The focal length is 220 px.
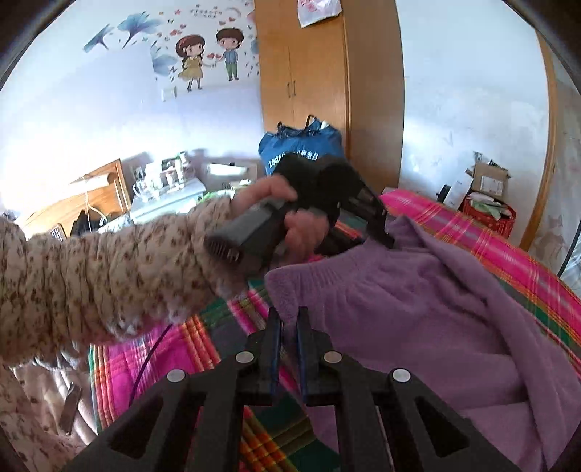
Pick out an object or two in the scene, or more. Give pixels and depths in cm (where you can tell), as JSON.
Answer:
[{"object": "plaid cover", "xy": [472, 232], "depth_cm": 34.6}, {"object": "blue bag", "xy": [301, 145], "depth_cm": 66.9}, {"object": "flowered sleeve", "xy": [109, 276]}, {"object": "wardrobe", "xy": [309, 73], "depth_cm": 89.0}, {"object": "red basket", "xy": [490, 214]}]

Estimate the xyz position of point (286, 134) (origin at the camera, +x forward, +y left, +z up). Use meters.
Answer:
(0.676, 0.004, 0.407)

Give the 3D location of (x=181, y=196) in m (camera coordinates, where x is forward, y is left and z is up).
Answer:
(0.967, 0.513, 0.281)

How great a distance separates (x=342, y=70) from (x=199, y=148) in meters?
1.061

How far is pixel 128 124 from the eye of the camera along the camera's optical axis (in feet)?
3.163

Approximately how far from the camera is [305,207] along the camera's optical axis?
19.7 cm

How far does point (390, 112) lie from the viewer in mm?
1009

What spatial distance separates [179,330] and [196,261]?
118 millimetres

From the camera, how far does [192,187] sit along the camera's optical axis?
3.441 ft

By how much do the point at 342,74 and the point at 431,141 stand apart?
2.297 feet

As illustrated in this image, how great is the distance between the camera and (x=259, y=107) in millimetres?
1401

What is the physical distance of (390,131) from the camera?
42.97 inches

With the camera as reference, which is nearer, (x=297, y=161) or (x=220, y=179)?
(x=297, y=161)

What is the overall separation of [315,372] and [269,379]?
0.053ft

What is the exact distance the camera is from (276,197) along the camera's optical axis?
0.598ft

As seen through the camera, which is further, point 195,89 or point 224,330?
point 195,89

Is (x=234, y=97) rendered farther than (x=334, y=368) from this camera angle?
Yes

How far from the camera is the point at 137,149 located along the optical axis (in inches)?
42.77
